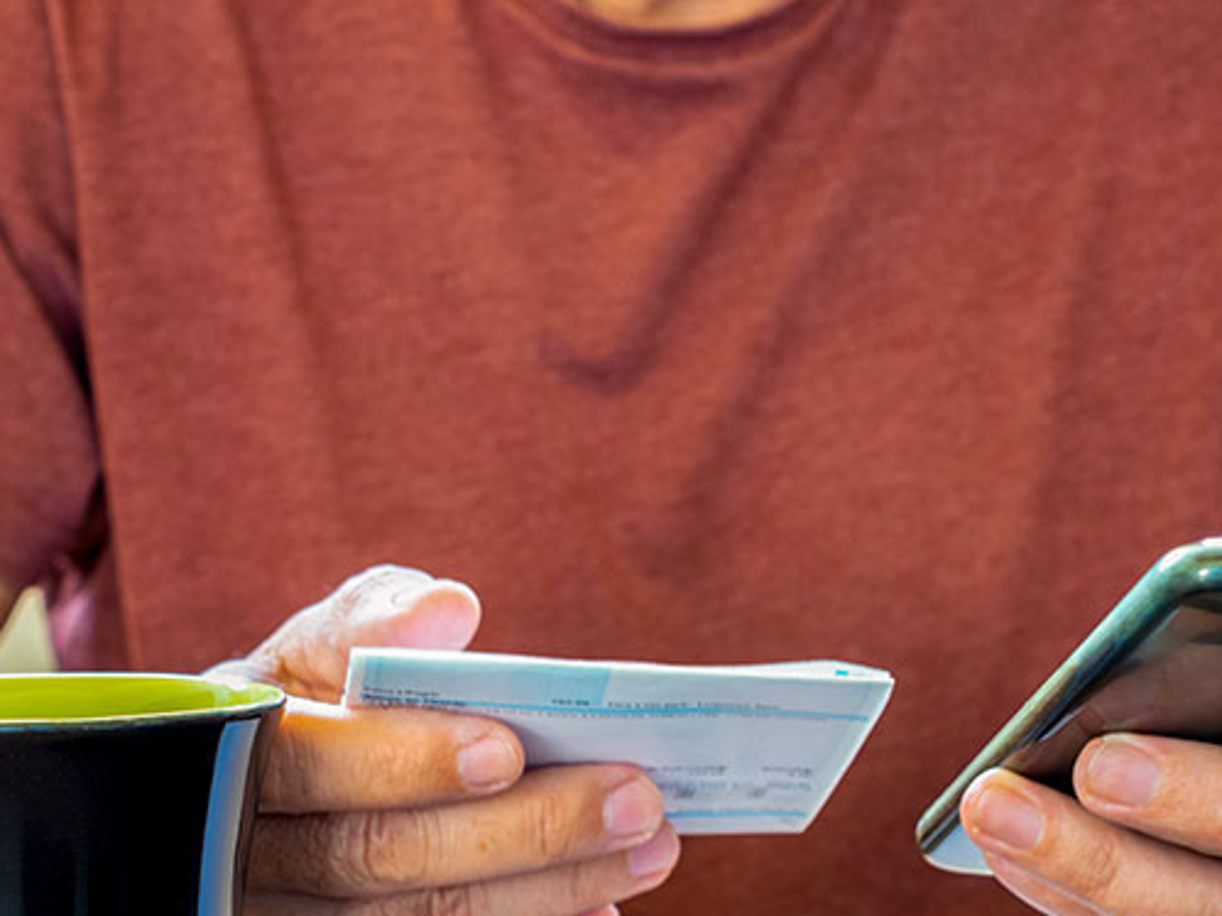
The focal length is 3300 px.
Depth of the folded paper document from the viewer? 28.8 in
